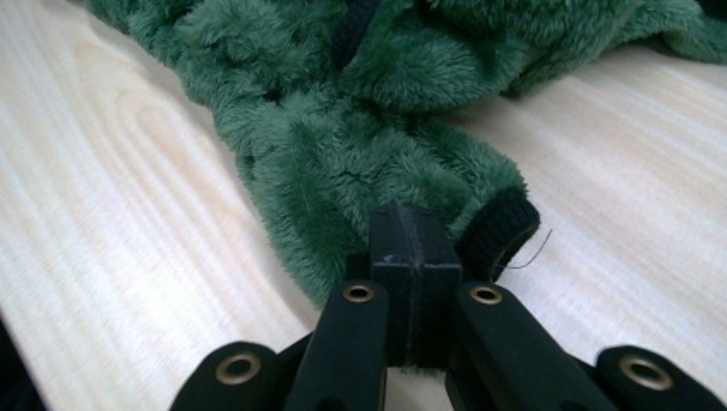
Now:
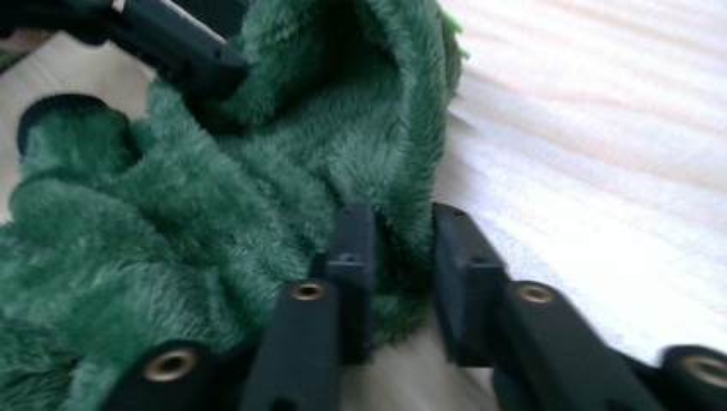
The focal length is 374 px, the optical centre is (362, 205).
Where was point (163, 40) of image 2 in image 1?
out of view
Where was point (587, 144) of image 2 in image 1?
out of view
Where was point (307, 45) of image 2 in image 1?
out of view
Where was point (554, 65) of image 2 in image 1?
out of view
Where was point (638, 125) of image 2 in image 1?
out of view
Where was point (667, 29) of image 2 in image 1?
out of view
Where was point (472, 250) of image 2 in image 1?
on the gripper
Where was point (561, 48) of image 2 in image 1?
out of view
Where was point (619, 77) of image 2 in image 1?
out of view
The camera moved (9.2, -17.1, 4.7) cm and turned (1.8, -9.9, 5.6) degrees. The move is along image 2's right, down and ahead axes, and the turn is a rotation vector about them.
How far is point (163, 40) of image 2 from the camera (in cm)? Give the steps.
Match in image 1: out of view, so can't triangulate
Depth by eye ~ 10.1 cm
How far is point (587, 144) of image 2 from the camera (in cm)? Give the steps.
Match in image 1: out of view, so can't triangulate
Depth by eye ~ 12.4 cm
